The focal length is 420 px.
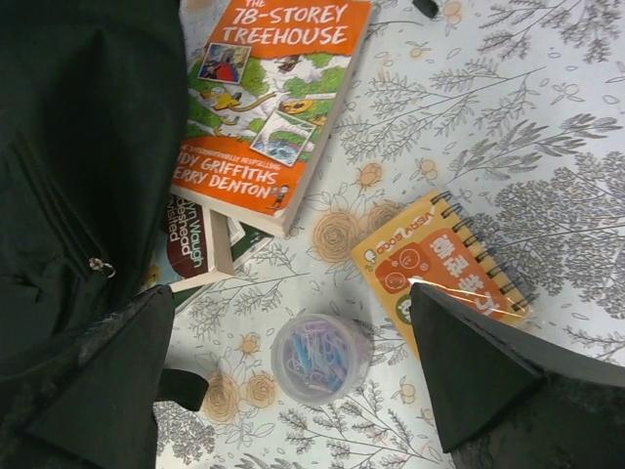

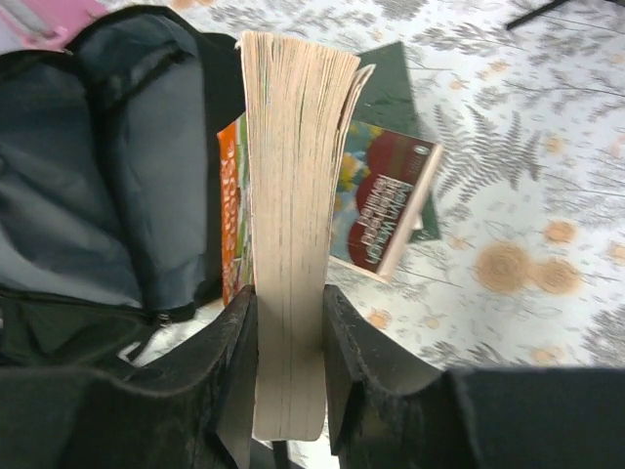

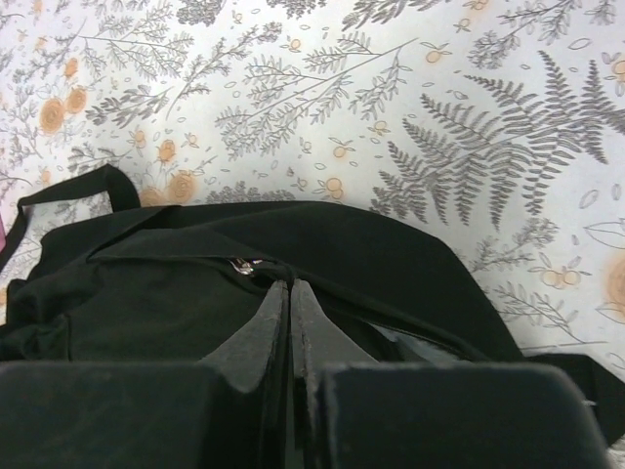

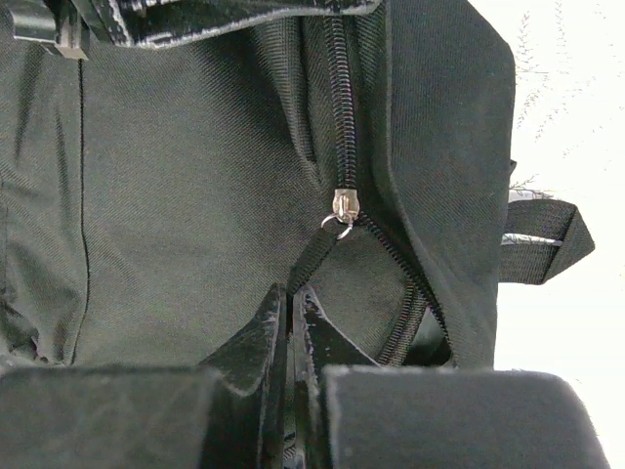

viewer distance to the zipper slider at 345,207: 0.14 meters.
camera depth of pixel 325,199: 0.15 meters.
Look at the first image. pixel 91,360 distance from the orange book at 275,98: 0.29 meters.
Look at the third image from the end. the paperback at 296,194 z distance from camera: 0.13 meters.
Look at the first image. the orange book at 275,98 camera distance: 0.34 meters.
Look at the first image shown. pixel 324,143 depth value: 0.33 meters.
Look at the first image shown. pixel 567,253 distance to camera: 0.28 meters.
